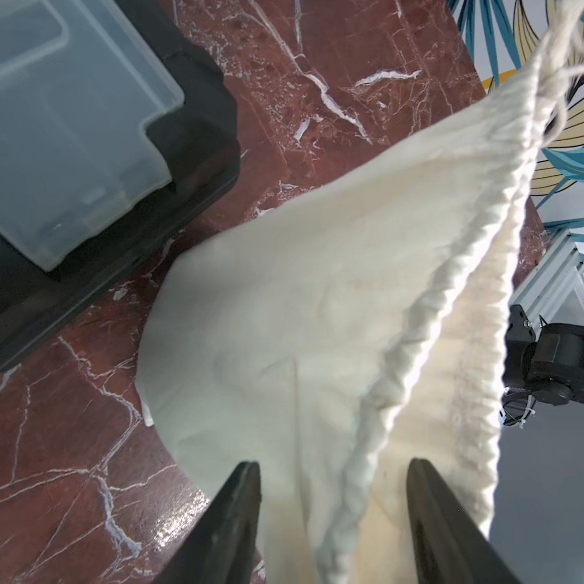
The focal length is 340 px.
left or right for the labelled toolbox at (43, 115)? left
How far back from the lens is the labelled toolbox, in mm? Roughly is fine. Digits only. 144
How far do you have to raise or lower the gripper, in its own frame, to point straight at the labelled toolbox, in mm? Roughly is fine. up by 83
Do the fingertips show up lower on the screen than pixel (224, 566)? no
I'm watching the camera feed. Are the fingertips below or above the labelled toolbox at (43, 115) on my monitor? below
